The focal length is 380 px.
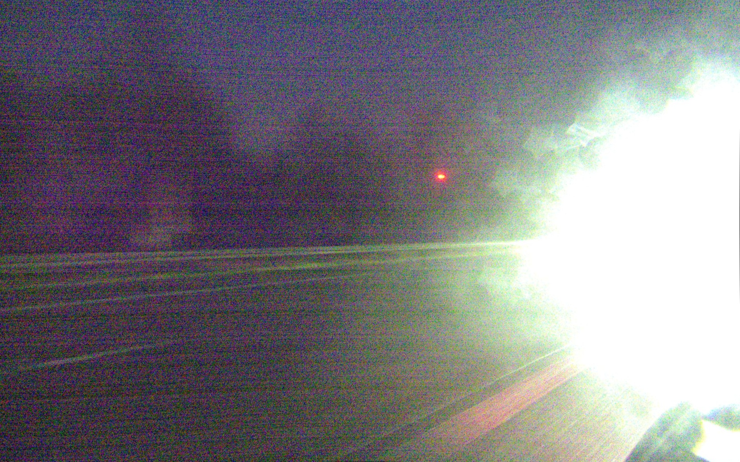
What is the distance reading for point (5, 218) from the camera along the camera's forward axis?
13.7 m

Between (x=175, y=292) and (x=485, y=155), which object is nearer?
(x=175, y=292)

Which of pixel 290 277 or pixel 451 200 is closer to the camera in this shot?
pixel 290 277

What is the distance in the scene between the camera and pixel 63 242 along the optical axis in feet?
52.4

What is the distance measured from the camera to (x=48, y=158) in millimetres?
15684

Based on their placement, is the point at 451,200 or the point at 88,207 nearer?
the point at 88,207

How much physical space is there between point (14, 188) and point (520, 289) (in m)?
18.9

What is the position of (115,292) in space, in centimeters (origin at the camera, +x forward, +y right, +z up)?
(854, -558, -141)

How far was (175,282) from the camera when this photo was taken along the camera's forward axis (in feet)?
33.0

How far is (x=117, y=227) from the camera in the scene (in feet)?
59.1

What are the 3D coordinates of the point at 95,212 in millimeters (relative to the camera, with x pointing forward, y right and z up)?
(18226, -12824, 649)

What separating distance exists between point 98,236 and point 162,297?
11.7m

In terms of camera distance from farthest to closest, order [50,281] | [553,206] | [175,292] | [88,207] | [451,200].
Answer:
1. [553,206]
2. [451,200]
3. [88,207]
4. [50,281]
5. [175,292]

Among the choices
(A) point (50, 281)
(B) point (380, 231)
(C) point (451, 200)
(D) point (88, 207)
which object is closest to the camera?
(A) point (50, 281)

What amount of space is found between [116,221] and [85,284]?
994 cm

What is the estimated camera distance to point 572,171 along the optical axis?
47.3 metres

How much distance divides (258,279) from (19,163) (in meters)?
12.4

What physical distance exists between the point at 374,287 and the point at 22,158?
17.7 m

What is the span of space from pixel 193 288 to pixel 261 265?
16.1 feet

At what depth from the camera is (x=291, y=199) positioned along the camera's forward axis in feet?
83.5

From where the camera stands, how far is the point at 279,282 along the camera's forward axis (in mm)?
10352

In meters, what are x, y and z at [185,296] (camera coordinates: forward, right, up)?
(8.15, -3.84, -1.44)

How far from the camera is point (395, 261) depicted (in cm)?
1658
